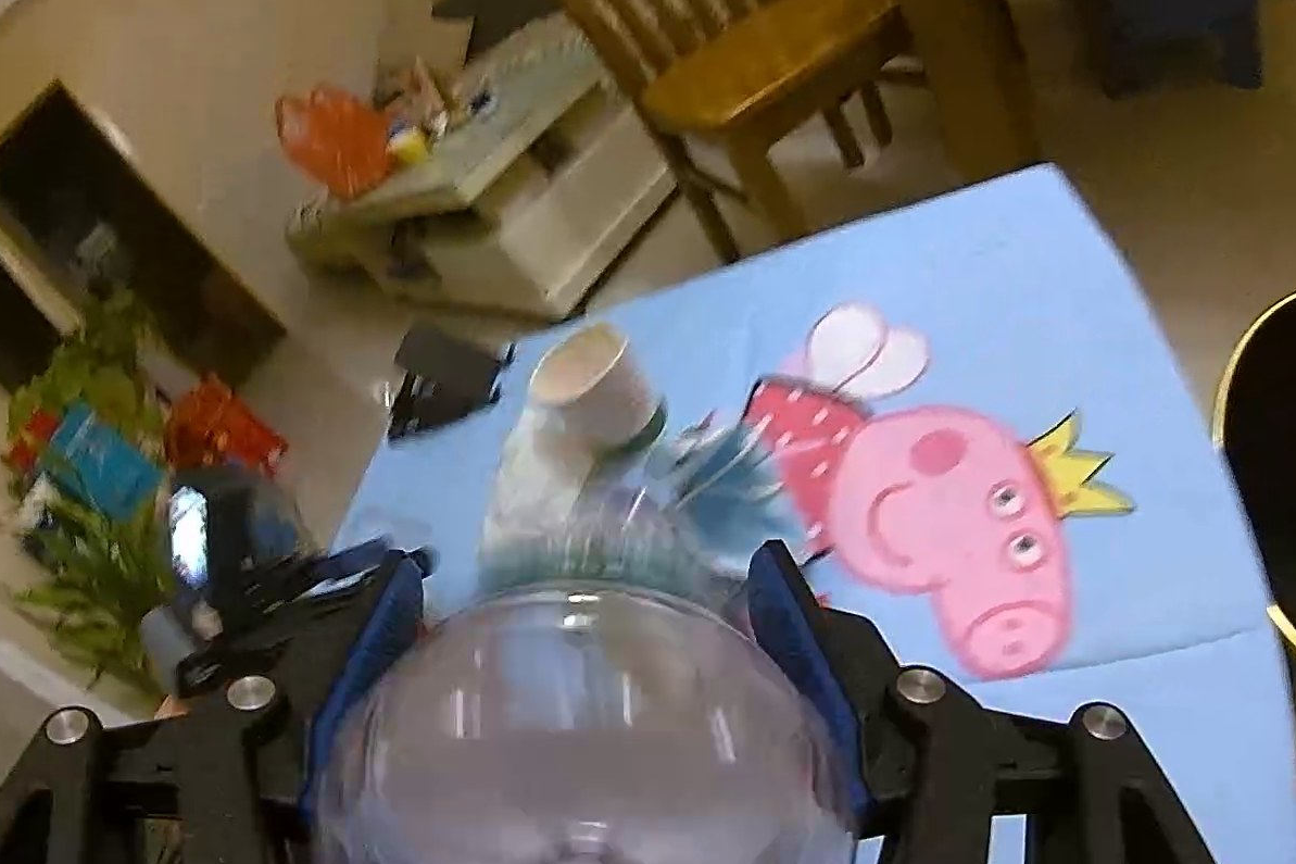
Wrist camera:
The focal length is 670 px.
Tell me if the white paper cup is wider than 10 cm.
no
